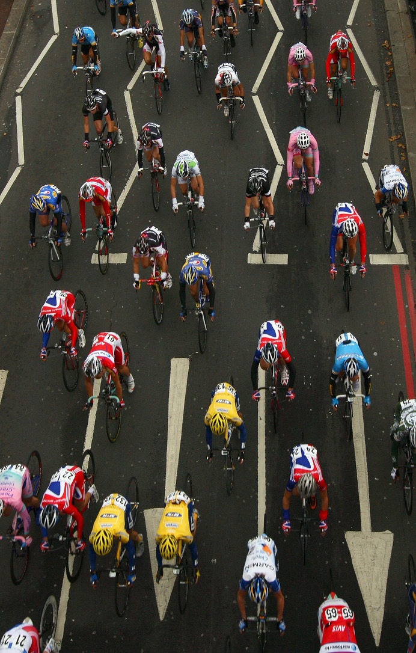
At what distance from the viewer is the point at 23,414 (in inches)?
508

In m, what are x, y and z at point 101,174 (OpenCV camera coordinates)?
(-2.92, -4.18, 16.64)

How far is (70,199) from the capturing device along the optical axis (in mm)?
16328

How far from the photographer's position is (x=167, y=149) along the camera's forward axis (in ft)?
56.4

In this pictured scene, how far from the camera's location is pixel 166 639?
399 inches

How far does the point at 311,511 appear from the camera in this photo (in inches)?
438

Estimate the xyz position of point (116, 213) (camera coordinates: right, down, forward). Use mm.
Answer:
(-2365, -2923, 15578)

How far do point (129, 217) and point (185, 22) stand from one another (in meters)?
6.44

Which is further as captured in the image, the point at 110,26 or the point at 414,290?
the point at 110,26

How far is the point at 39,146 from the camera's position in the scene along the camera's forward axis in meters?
17.9

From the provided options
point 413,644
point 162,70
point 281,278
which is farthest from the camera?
point 162,70

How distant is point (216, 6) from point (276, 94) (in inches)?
129

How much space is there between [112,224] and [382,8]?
41.6ft

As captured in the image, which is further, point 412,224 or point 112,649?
point 412,224

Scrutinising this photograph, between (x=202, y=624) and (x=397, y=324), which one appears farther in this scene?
(x=397, y=324)

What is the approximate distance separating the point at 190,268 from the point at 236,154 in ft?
20.3

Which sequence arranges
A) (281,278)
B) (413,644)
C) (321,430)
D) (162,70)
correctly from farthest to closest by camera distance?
1. (162,70)
2. (281,278)
3. (321,430)
4. (413,644)

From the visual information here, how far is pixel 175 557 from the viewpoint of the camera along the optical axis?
9.55 metres

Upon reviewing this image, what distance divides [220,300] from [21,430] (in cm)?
523

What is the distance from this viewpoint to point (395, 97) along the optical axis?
58.6 feet

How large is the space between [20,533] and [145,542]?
2235 mm

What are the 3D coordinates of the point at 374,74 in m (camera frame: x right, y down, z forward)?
(5.11, -7.71, 18.50)

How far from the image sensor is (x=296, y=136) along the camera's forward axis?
45.5ft
